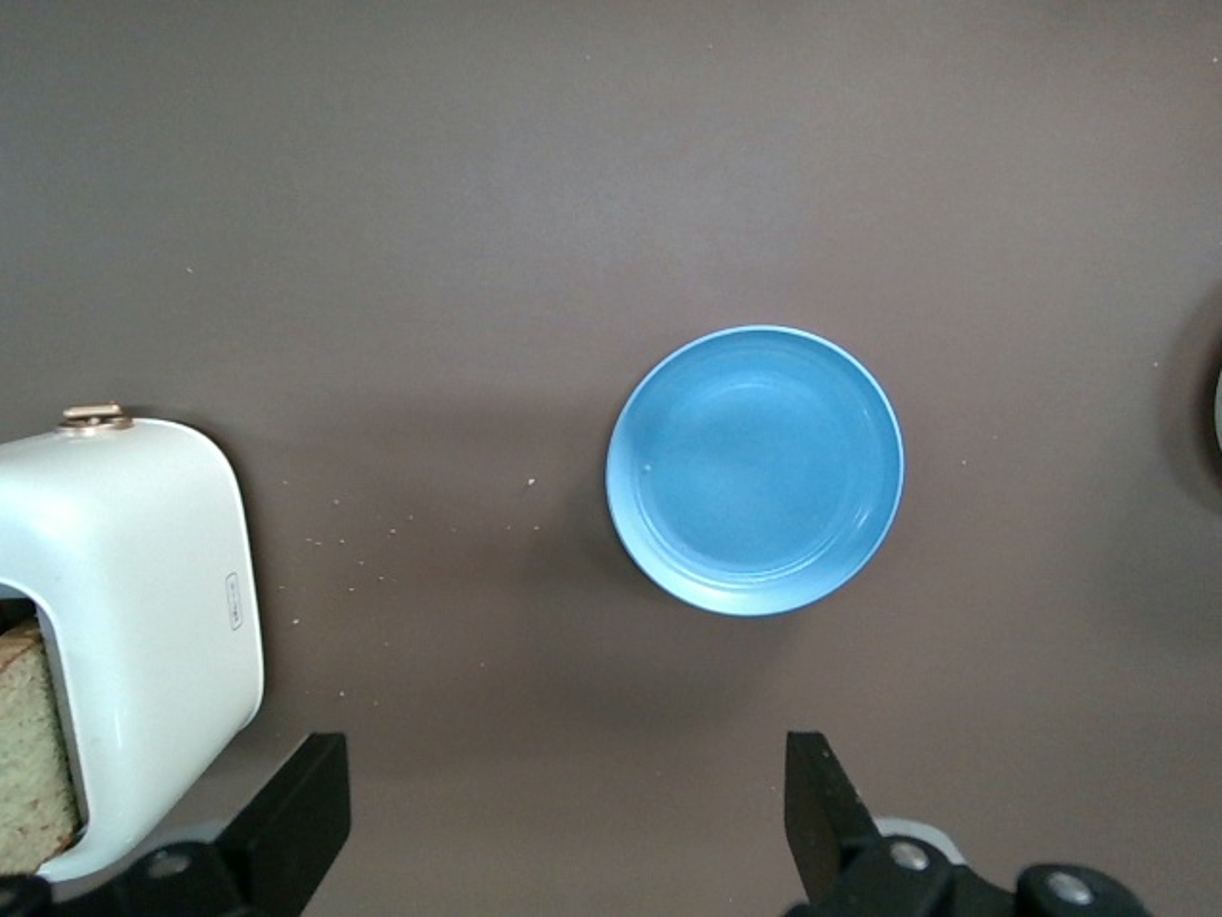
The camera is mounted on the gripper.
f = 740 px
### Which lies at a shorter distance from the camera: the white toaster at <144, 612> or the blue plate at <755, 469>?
The white toaster

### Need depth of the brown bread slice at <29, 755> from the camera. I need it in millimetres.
356 millimetres

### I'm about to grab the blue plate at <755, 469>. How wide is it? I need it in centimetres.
19.9 centimetres

